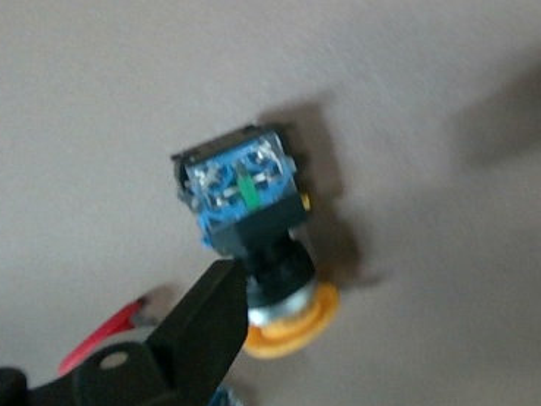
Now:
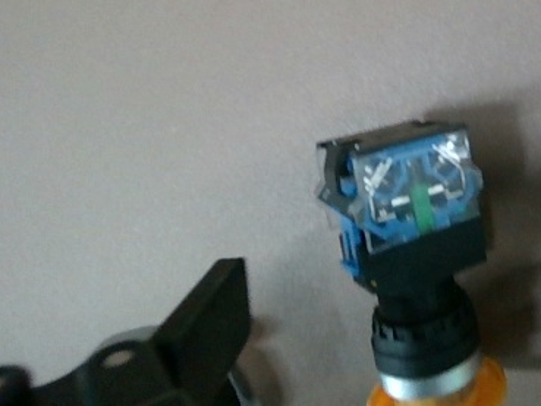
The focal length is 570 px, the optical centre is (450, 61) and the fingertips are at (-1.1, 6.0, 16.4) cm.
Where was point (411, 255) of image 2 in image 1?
[246, 228]
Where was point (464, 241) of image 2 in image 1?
[286, 210]
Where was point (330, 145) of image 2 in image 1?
[178, 157]
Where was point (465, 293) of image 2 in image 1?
[299, 243]
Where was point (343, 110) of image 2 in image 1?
[198, 120]
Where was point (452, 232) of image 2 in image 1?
[275, 206]
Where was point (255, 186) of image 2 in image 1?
[145, 186]
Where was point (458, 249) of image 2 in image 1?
[283, 216]
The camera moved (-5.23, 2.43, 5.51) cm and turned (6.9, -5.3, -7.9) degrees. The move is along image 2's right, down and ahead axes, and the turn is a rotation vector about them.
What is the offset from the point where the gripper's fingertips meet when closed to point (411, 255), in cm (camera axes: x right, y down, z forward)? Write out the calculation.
In image 1: (246, 228)
Lens distortion: small
Without the rotation = (246, 228) rotated by (-6.9, 5.3, 7.9) degrees = (271, 272)
Disparity in x = 271 - 411 = -140 px
Pixels from centre = 271 - 450 = -179 px
Depth = (focal length * move right - pixels from centre * move ahead) / disparity = (570 * (-5.23) - (-179) * 5.51) / (-140) = (-2981.1 - (-986.29)) / (-140) = -1994.81 / (-140) = 14.2 cm
Right of the camera = (x - centre x) * depth / focal length = (411 - 450) * 14.2 / 570 = -1.0 cm
Down from the camera = (y - centre y) * depth / focal length = (255 - 61) * 14.2 / 570 = 4.8 cm
From the fingertips = (right, down, depth) - fingertips = (-1.0, 4.8, 14.2) - (-1.1, 6.0, 16.4) = (0.1, -1.2, -2.2) cm
Between the fingers? maybe
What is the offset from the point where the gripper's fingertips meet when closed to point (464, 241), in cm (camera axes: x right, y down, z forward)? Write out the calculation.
In image 1: (286, 210)
Lens distortion: small
Without the rotation = (286, 210) rotated by (-6.9, 5.3, 7.9) degrees = (313, 260)
Disparity in x = 313 - 464 = -151 px
Pixels from centre = 313 - 450 = -137 px
Depth = (focal length * move right - pixels from centre * move ahead) / disparity = (570 * (-5.23) - (-137) * 5.51) / (-151) = (-2981.1 - (-754.87)) / (-151) = -2226.23 / (-151) = 14.7 cm
Right of the camera = (x - centre x) * depth / focal length = (464 - 450) * 14.7 / 570 = 0.4 cm
Down from the camera = (y - centre y) * depth / focal length = (241 - 61) * 14.7 / 570 = 4.6 cm
From the fingertips = (right, down, depth) - fingertips = (0.4, 4.6, 14.7) - (-1.1, 6.0, 16.4) = (1.5, -1.4, -1.7) cm
Between the fingers? maybe
